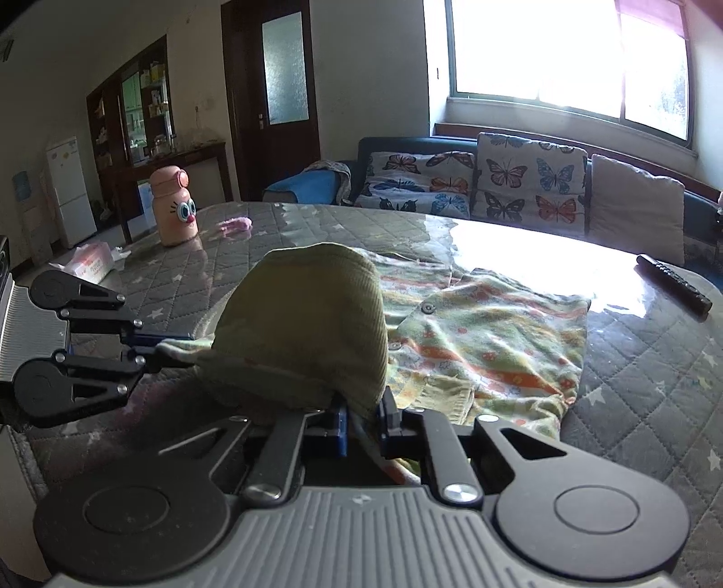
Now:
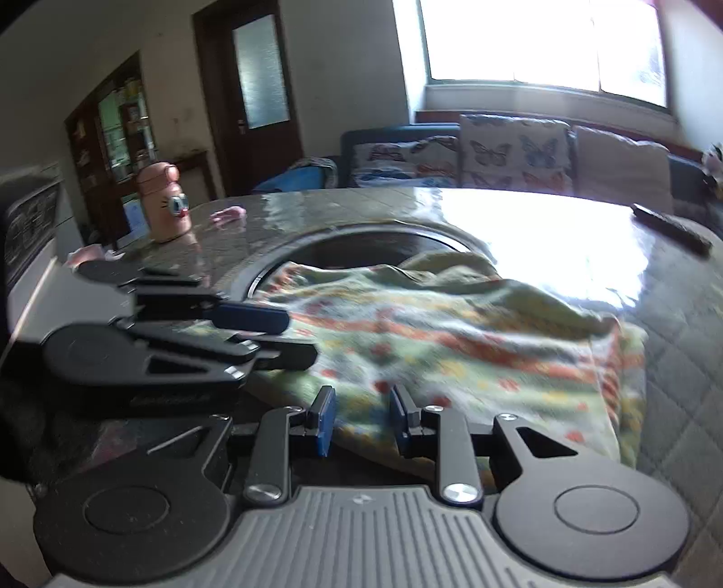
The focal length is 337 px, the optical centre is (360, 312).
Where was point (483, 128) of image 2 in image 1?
[501, 147]
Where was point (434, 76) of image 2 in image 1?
[458, 88]
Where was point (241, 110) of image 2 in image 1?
[263, 105]
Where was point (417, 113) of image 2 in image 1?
[436, 125]
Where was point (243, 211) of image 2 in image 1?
[249, 222]
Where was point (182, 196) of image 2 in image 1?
[191, 201]
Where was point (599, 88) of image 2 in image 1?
[621, 116]
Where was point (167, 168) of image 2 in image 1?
[179, 173]
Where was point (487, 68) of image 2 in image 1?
[512, 86]
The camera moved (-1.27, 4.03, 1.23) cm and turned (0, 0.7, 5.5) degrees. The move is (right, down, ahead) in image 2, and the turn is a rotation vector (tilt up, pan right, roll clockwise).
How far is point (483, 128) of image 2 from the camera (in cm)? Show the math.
Match in image 1: (501, 147)
Lens distortion: too large to triangulate
Depth by eye ≈ 146.0 cm
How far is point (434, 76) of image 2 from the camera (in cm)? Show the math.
Match in image 1: (458, 88)
Lens distortion: too large to triangulate
Depth by eye ≈ 211.0 cm
